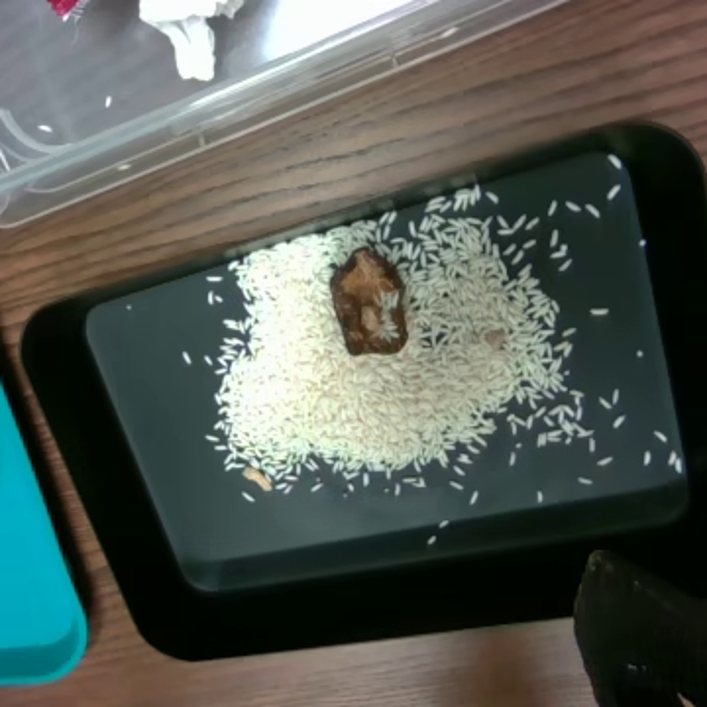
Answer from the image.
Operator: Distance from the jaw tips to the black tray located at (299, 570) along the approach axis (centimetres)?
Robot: 18.0 cm.
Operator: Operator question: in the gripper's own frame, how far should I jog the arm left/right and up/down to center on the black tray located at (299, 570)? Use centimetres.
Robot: 1.4 cm right; 16.8 cm down.
